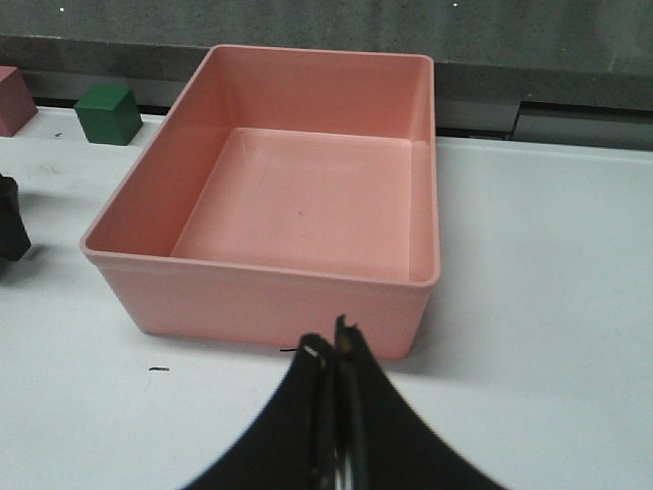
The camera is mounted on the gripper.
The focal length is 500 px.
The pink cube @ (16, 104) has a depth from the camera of 61.0 centimetres.
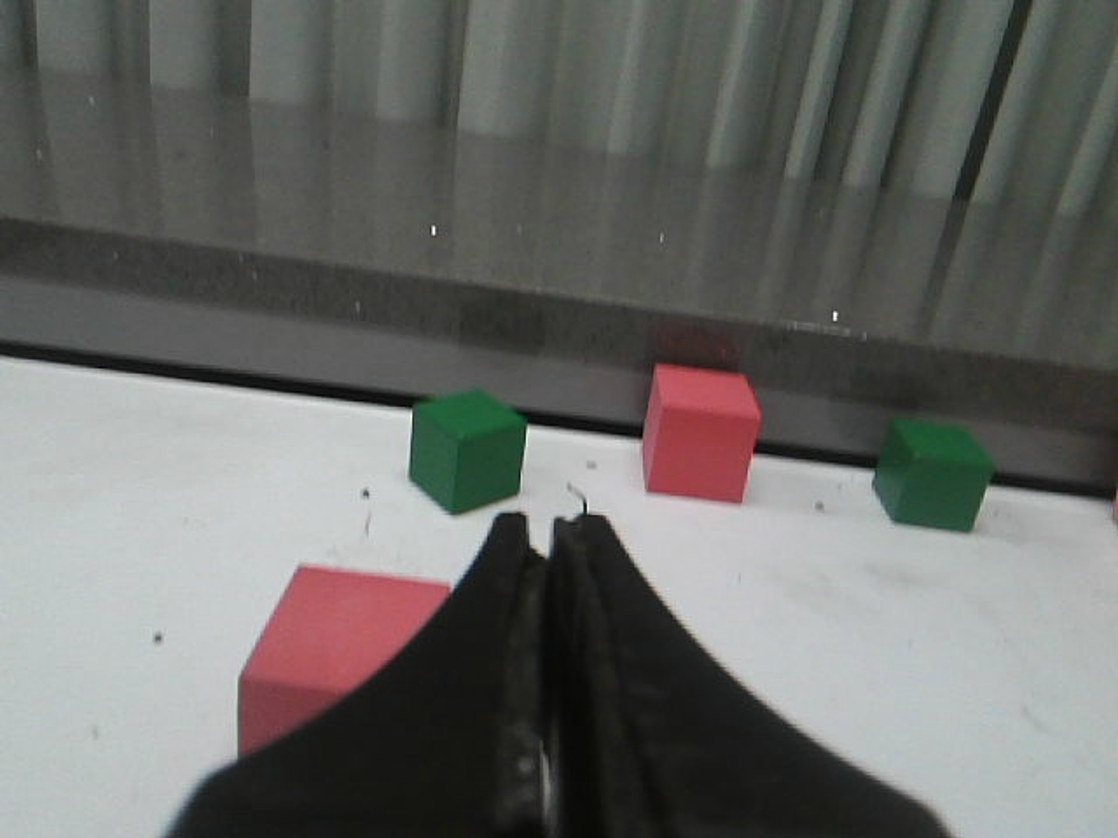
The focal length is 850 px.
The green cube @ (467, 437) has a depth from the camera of 46.2 centimetres.
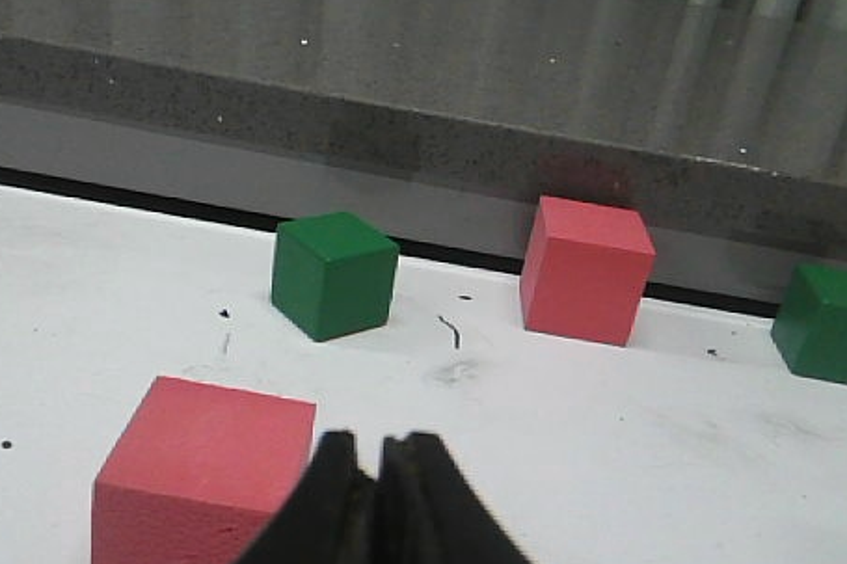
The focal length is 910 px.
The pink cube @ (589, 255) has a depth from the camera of 49.5 centimetres.
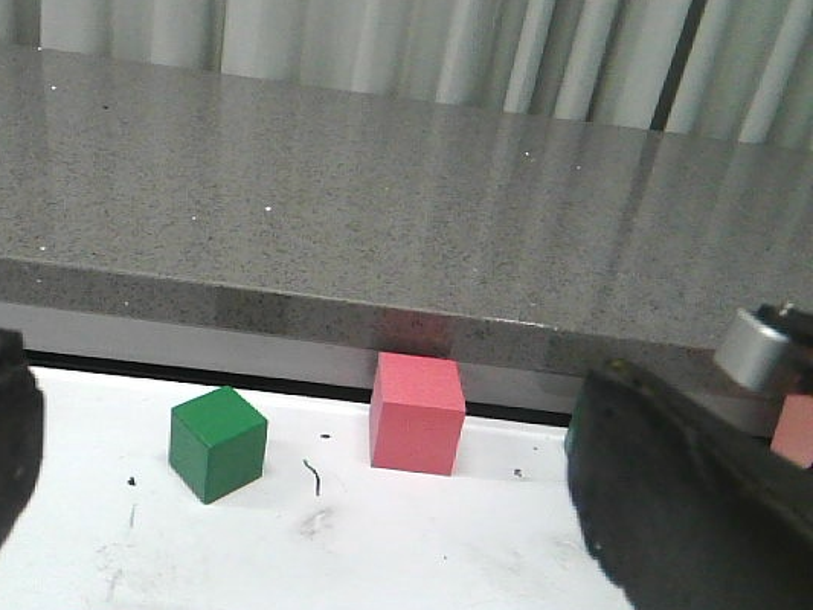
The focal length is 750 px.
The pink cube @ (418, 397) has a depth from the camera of 52.9 centimetres.
